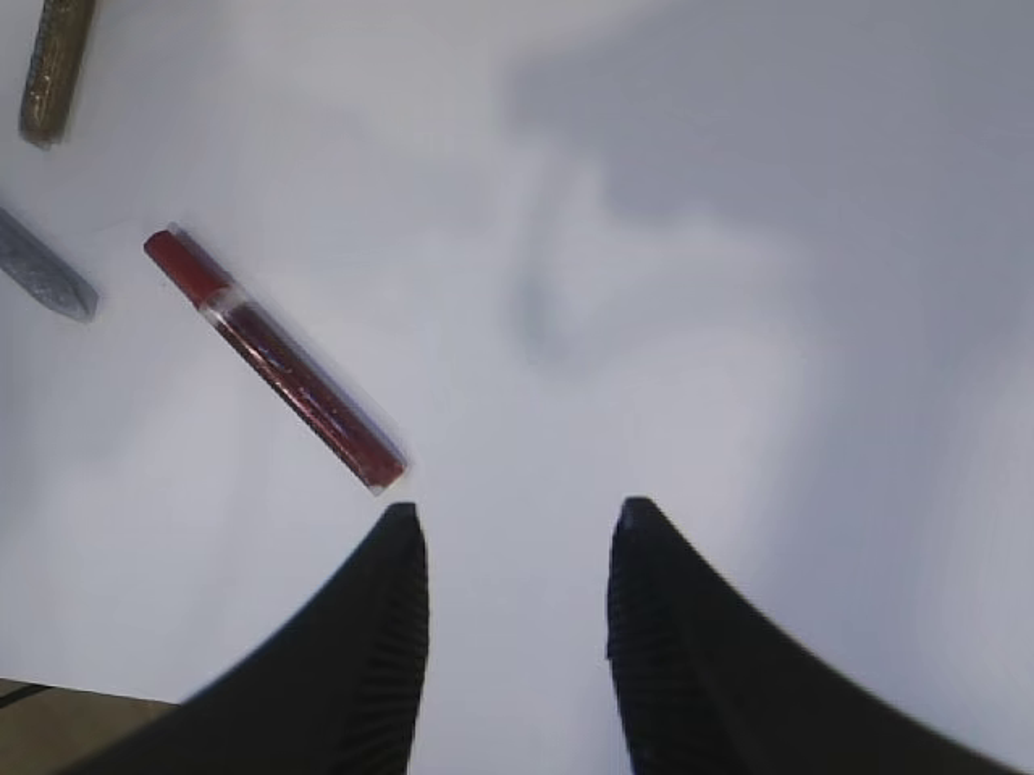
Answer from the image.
To reach the red pen at column 264, row 346, the gold pen at column 55, row 31 would have to move horizontally in the image, toward the right.
Vertical direction of the red pen at column 264, row 346 from the gold pen at column 55, row 31 in the frame: down
